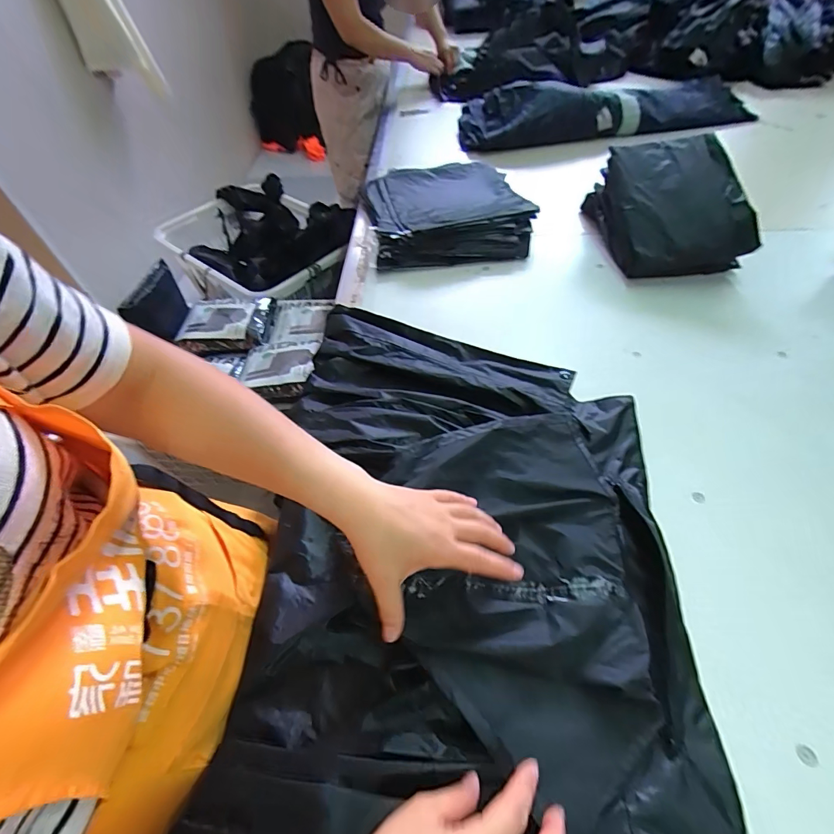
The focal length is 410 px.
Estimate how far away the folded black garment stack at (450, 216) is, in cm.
90.2
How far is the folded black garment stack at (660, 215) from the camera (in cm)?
80.3
